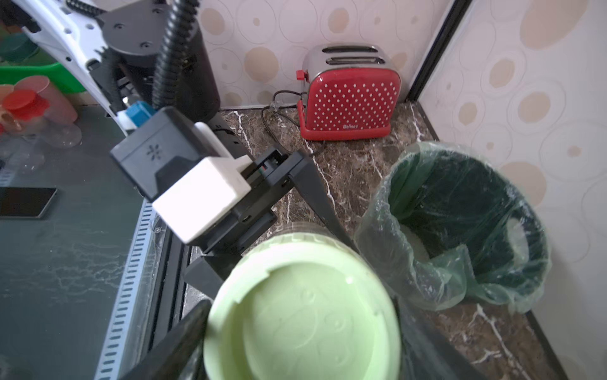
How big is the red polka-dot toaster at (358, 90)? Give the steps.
Actual size ≈ 24.2 cm
Opposite edges: (306, 92), (399, 90)
Size in pixels = √((399 − 306)² + (92 − 90)²) = 93 px
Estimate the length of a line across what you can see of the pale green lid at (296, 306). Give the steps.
Actual size ≈ 7.0 cm
Opposite edges: (212, 306), (392, 306)
Size in pixels = 392 − 212 = 180 px
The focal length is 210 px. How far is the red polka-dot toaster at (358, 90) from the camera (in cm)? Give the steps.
Depth = focal length × actual size ÷ size in pixels = 210 × 24.2 ÷ 93 = 54.6 cm
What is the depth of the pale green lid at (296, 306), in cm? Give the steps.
Depth = focal length × actual size ÷ size in pixels = 210 × 7.0 ÷ 180 = 8.2 cm
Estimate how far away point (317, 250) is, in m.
0.083
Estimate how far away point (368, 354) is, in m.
0.086
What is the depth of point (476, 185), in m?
0.330
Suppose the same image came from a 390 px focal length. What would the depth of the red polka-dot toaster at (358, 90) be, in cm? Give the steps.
Depth = focal length × actual size ÷ size in pixels = 390 × 24.2 ÷ 93 = 101.5 cm
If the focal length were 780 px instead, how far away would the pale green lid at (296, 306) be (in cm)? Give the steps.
Depth = focal length × actual size ÷ size in pixels = 780 × 7.0 ÷ 180 = 30.3 cm
